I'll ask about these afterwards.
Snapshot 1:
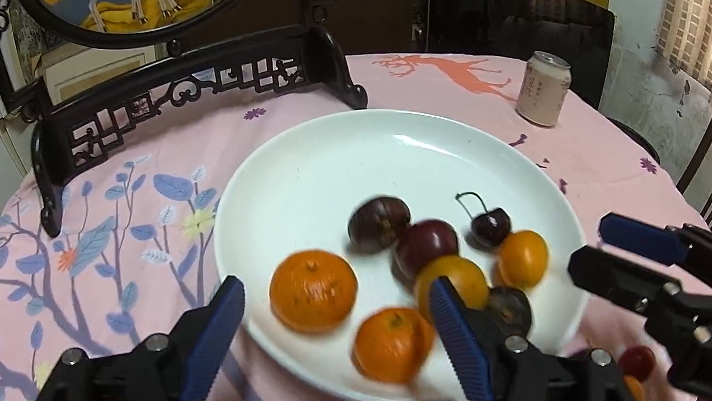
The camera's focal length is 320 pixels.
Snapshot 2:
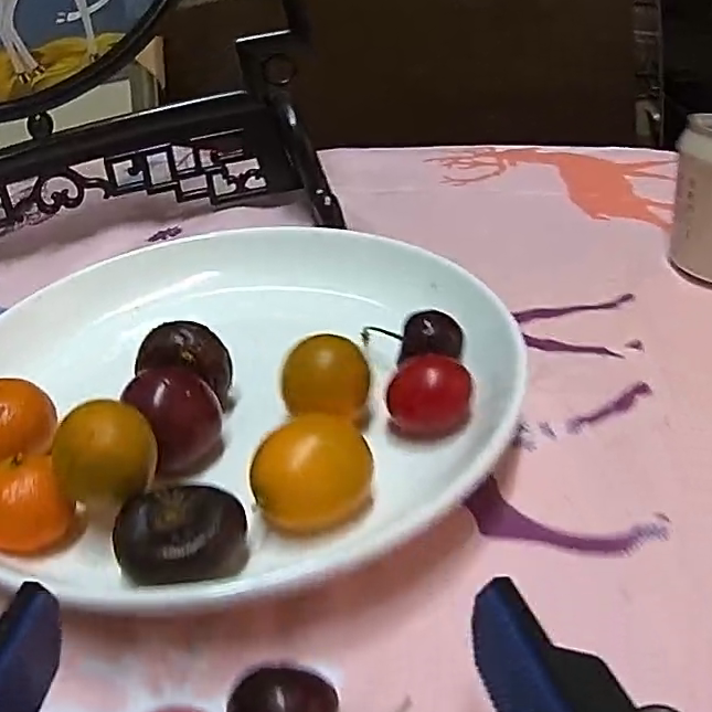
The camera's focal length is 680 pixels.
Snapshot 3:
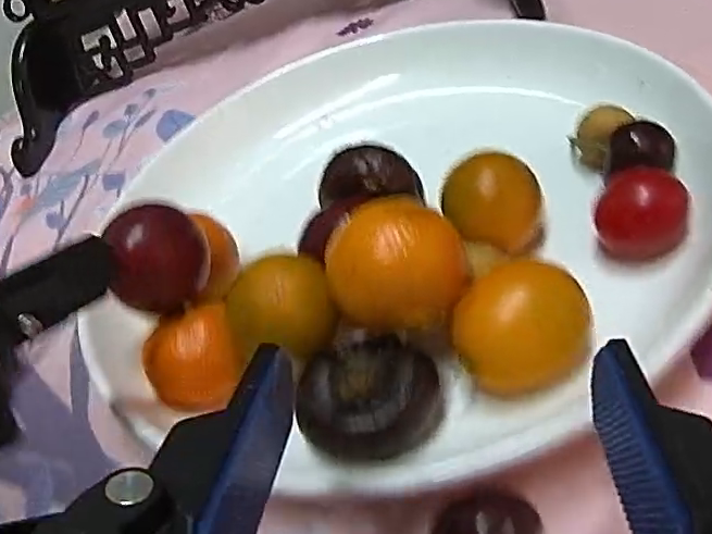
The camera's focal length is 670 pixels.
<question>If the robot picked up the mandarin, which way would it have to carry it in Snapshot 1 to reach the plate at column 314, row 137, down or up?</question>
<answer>Up.</answer>
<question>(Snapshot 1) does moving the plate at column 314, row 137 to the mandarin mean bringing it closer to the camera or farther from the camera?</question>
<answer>Closer.</answer>
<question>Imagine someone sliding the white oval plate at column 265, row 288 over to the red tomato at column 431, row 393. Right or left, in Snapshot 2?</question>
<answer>Right.</answer>
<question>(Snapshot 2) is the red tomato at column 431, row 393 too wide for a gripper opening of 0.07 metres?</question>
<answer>No.</answer>
